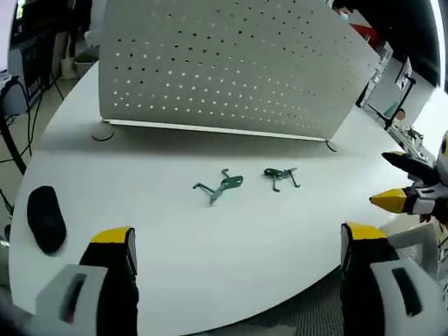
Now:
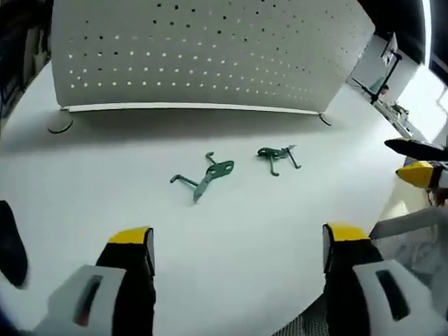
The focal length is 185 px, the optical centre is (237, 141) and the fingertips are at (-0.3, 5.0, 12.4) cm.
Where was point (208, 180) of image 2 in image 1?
[222, 189]
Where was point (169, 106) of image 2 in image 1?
[194, 128]
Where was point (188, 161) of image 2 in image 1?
[205, 174]
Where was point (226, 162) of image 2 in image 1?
[236, 177]
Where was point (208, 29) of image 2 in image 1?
[229, 69]
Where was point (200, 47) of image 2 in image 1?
[222, 82]
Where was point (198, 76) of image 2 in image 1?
[219, 105]
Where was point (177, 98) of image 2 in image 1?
[201, 121]
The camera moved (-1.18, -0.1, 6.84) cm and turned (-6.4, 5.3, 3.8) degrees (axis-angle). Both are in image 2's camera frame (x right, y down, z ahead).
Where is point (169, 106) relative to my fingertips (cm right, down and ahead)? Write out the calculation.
Same point in image 1: (194, 128)
Lens distortion: small
With the camera's turn undone = (194, 128) rotated by (6.4, -5.3, -3.8) degrees = (173, 110)
Parallax in x = 173 - 169 = 4 px, too small to triangulate
Depth ≈ 31.9 cm
Right of the camera ≈ -12.5 cm
Down from the camera ≈ -6.5 cm
Offset = (right, down, depth) - fingertips = (-12.5, -6.5, 31.9) - (-0.3, 5.0, 12.4) = (-12.2, -11.5, 19.5) cm
Between the fingers? no
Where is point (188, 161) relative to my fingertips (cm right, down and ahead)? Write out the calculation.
Same point in image 1: (205, 174)
Lens distortion: small
With the camera's turn undone = (205, 174) rotated by (6.4, -5.3, -3.8) degrees = (189, 156)
Parallax in y = 156 - 161 = -5 px, too small to triangulate
Depth ≈ 25.2 cm
Right of the camera ≈ -6.9 cm
Down from the camera ≈ 2.8 cm
Offset = (right, down, depth) - fingertips = (-6.9, 2.8, 25.2) - (-0.3, 5.0, 12.4) = (-6.6, -2.2, 12.8) cm
Between the fingers? no
